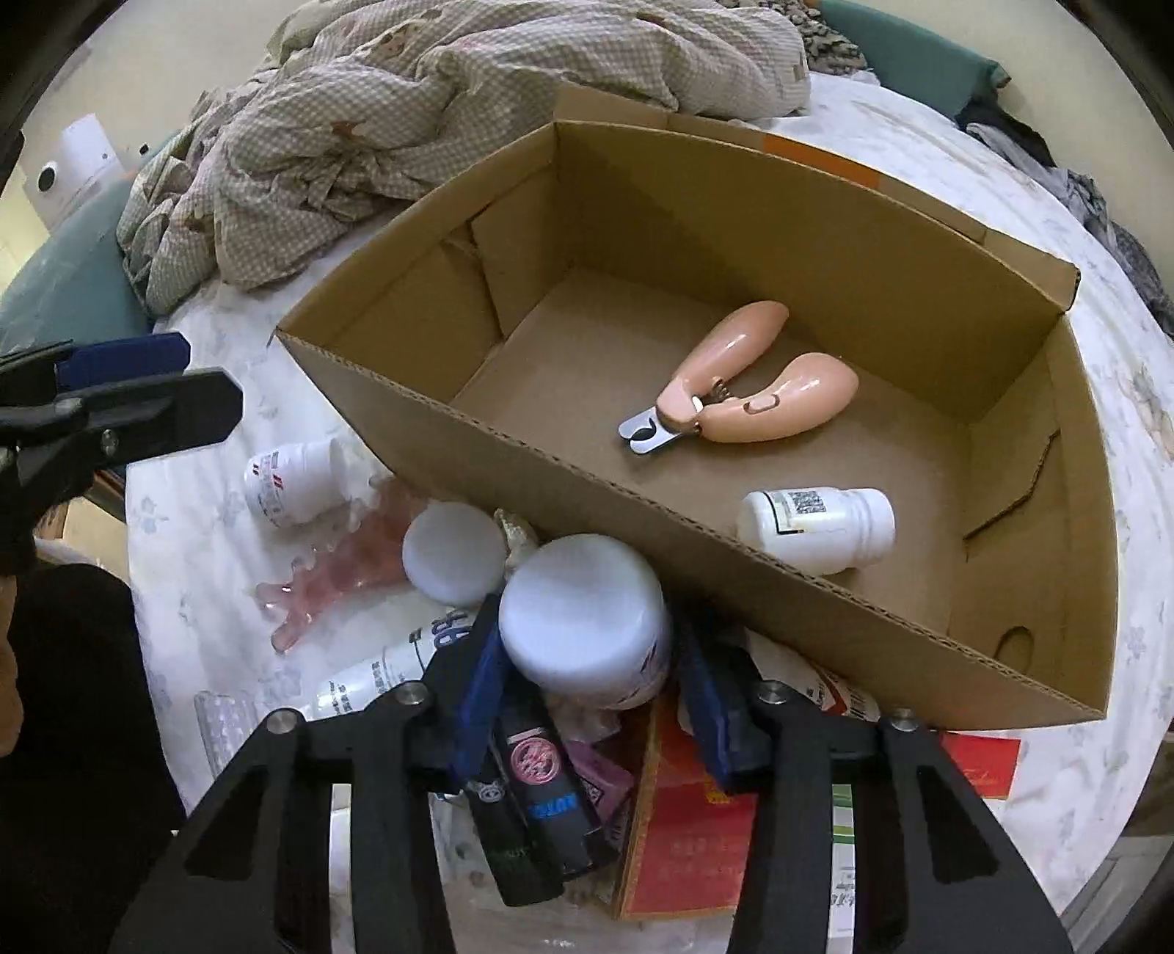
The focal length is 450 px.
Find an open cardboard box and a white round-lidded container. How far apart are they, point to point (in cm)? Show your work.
Open cardboard box: pixel (410, 411), depth ≈ 10.7 cm
White round-lidded container: pixel (453, 554), depth ≈ 13.0 cm
Offset across the image ≈ 3.9 cm
Depth offset = 13.0 − 10.7 = 2.3 cm
Total distance = √(offset across the image² + depth offset²) = √(3.9² + 2.3²) = 4.5 cm
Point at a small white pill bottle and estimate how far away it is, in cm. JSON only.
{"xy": [819, 530], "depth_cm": 14.3}
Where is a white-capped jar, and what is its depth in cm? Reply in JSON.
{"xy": [588, 616], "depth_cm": 9.4}
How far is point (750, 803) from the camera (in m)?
0.110
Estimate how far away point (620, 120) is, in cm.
23.3
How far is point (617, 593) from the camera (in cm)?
9.5
